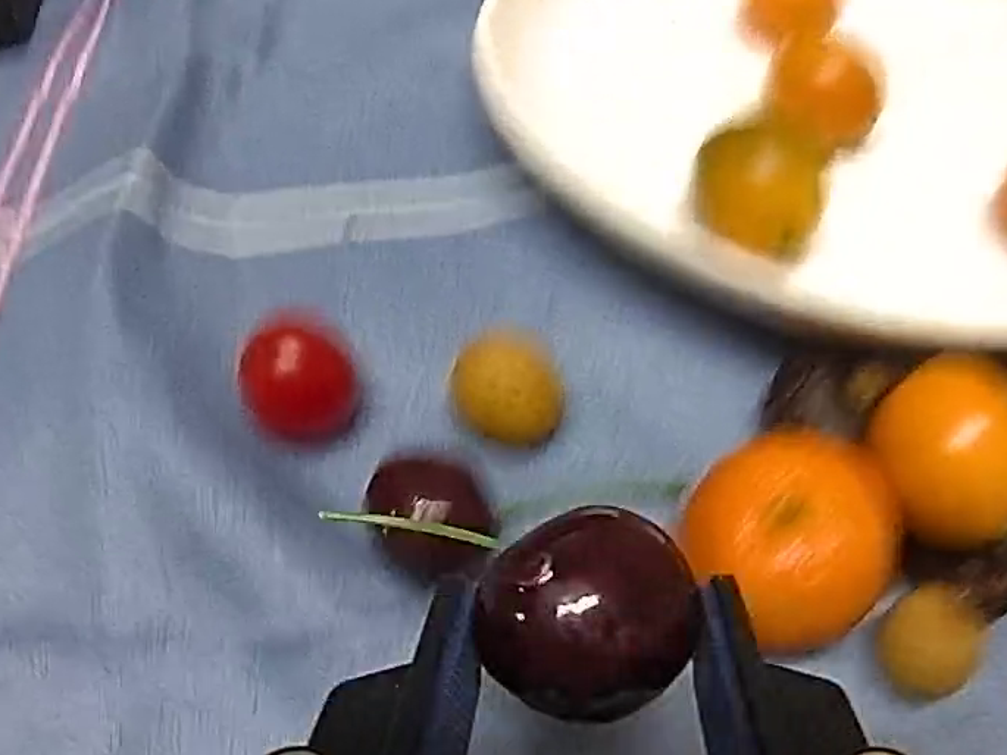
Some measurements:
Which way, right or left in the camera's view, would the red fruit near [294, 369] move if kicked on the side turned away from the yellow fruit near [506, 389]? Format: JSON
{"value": "right"}

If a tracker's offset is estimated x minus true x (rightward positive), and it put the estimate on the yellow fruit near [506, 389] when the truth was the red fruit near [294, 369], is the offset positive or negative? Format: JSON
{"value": "positive"}

